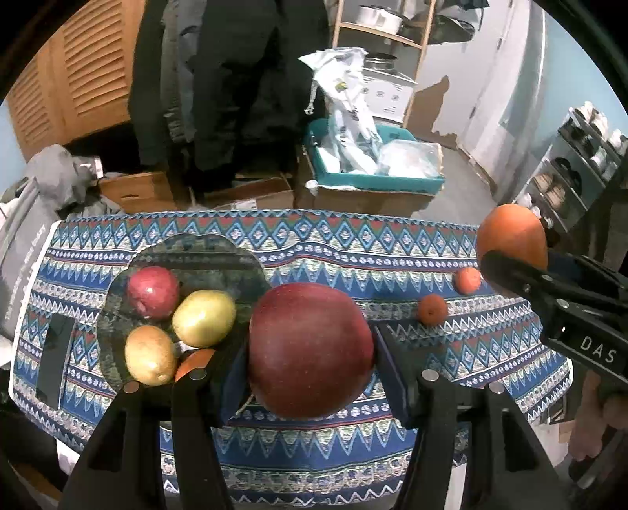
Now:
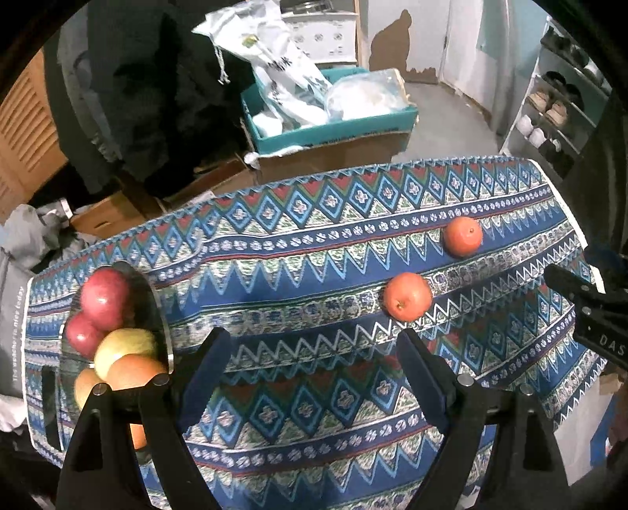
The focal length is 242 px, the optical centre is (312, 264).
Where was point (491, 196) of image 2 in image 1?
hidden
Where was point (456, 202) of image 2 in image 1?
[465, 257]
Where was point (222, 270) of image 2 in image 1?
[314, 266]
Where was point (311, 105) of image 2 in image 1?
[365, 154]
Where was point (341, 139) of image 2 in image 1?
[384, 189]
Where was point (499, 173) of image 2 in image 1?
hidden
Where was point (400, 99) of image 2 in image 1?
[434, 168]
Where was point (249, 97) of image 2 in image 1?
[315, 130]
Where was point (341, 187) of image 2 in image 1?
[395, 229]
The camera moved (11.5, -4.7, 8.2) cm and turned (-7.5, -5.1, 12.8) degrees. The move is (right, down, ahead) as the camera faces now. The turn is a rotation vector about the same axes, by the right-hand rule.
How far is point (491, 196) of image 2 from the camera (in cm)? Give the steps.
Same point in image 1: hidden, so can't triangulate
Depth ~ 28.0 cm
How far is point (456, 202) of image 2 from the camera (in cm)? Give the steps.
Same point in image 1: (465, 257)
Lens distortion: too large to triangulate
Depth ~ 27.8 cm
